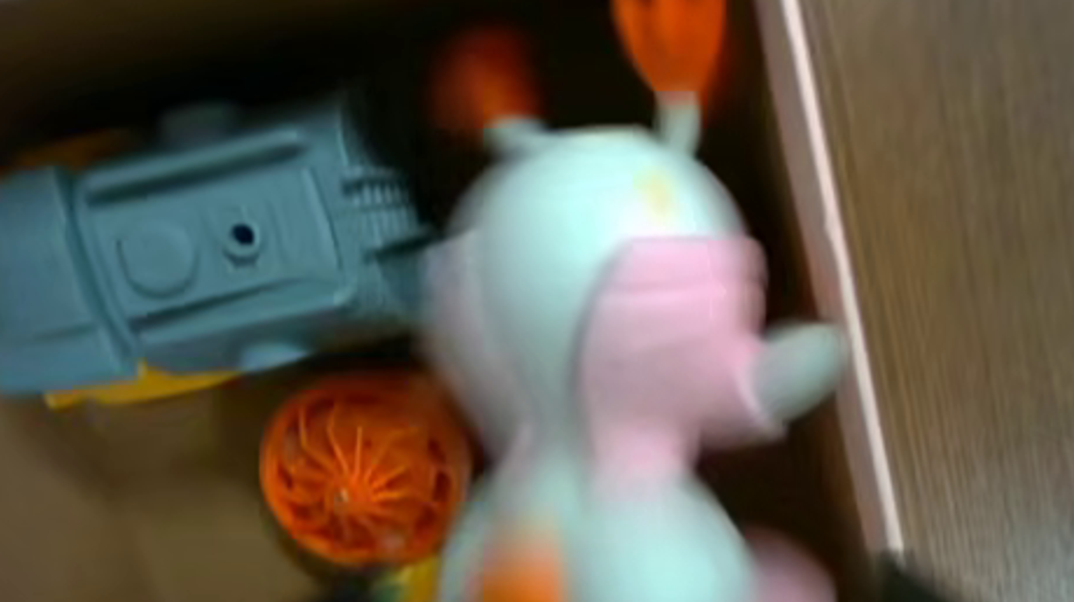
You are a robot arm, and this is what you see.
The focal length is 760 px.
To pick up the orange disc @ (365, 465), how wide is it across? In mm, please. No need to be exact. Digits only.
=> 53
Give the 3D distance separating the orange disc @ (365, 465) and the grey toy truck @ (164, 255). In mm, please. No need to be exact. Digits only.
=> 73
